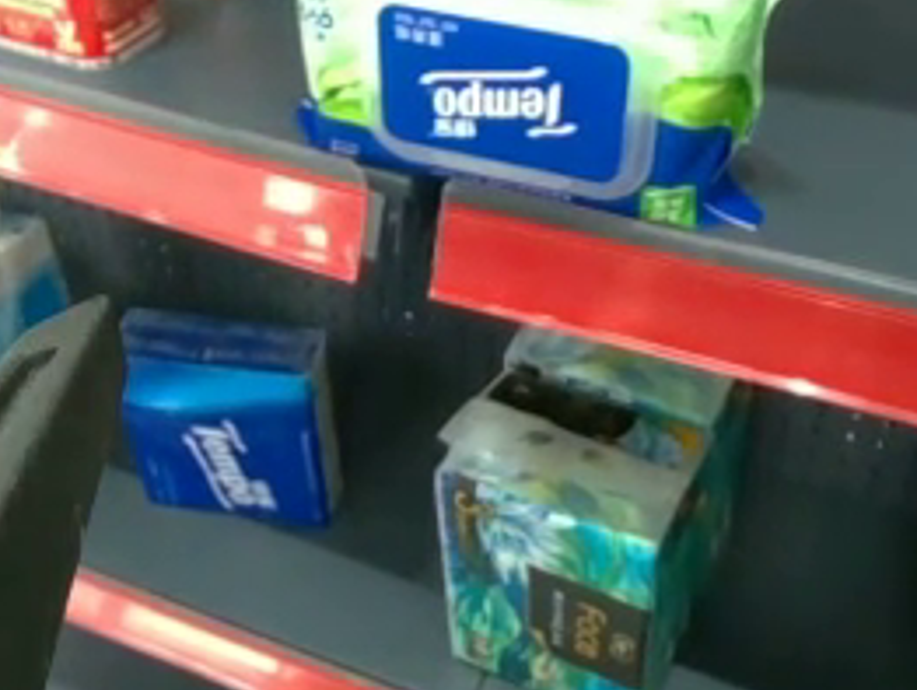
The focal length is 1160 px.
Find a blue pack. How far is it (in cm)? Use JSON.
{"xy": [225, 397], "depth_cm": 72.3}
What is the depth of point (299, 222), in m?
0.46
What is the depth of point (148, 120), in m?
0.48
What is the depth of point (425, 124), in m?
0.43
